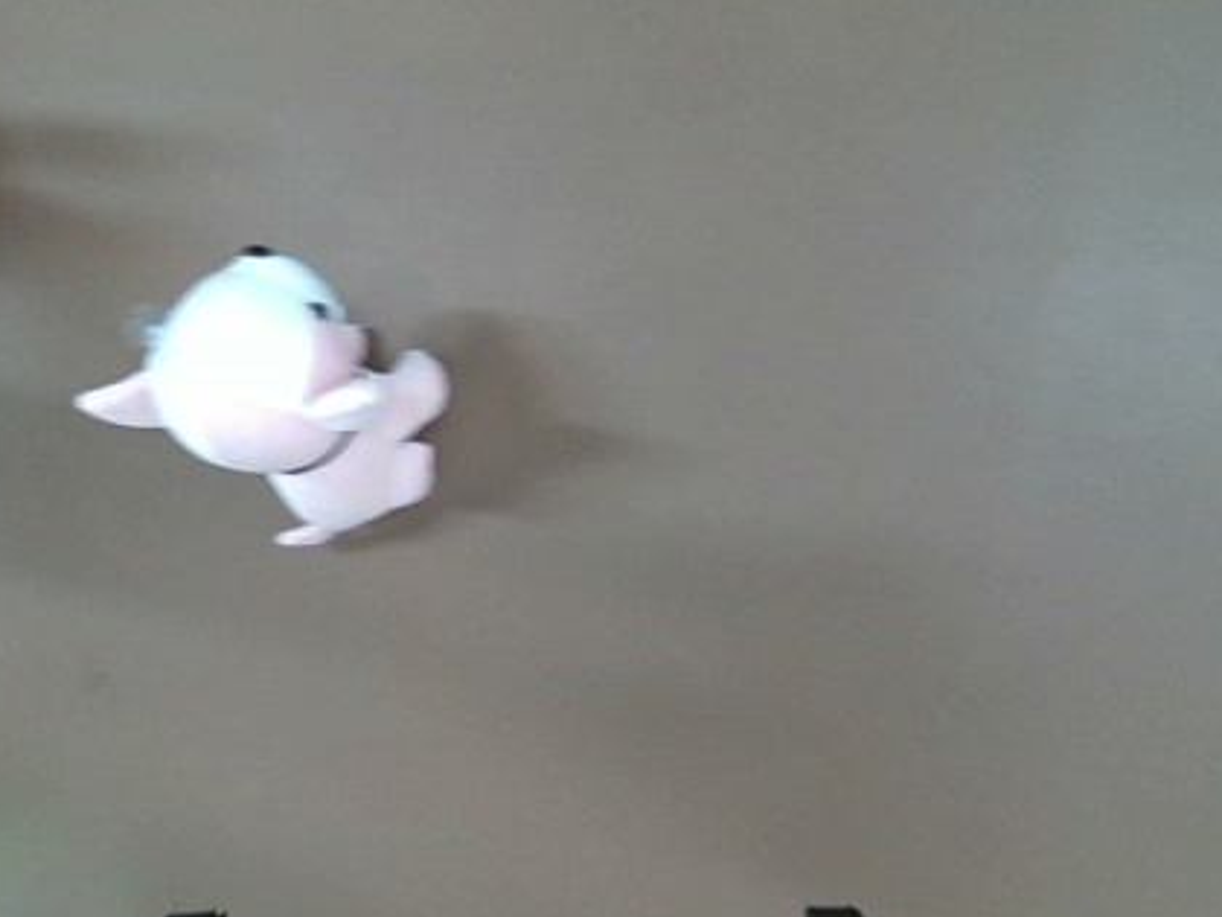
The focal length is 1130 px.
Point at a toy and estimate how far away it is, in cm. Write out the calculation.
Pixel: (254, 379)
Opposite edges: (236, 471), (344, 309)
Span in the image = sqrt((344 - 236)^2 + (471 - 309)^2) = 195 px
True span: about 10.2 cm
Distance from the camera = focal length * true span / span in the image = 1130 * 10.2 / 195 = 59.1 cm
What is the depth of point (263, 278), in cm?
56.7
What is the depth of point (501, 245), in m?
0.671
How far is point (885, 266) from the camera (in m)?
0.599
